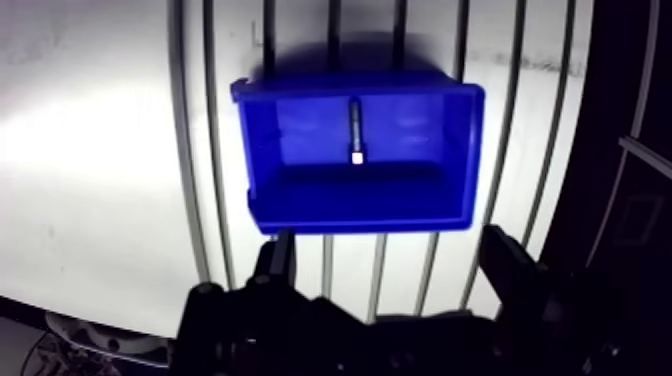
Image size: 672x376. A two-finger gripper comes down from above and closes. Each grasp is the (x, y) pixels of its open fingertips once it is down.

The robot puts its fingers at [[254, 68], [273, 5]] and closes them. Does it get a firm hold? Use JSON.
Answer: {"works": false, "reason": "misses"}

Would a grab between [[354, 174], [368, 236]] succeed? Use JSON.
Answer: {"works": true}

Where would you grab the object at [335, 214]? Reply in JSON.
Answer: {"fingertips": [[306, 51], [368, 117]]}

